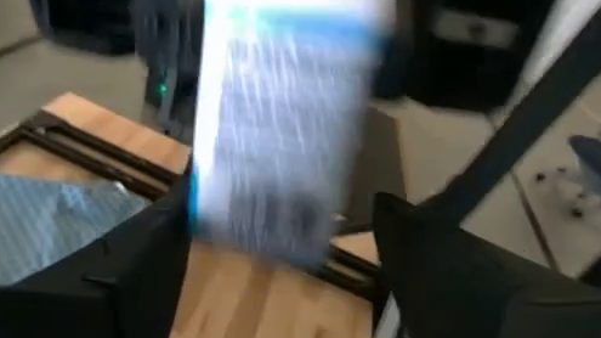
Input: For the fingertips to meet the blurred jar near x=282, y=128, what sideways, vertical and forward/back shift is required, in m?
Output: Left: 0.004 m; up: 0.029 m; back: 0.015 m.
